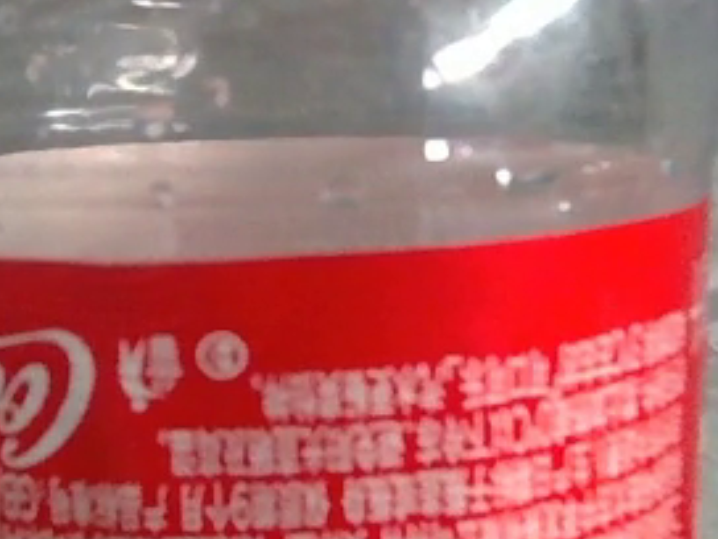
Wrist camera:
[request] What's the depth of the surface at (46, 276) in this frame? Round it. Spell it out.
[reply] five centimetres
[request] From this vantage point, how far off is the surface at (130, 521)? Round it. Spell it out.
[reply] five centimetres
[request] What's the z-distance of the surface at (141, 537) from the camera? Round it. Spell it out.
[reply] five centimetres
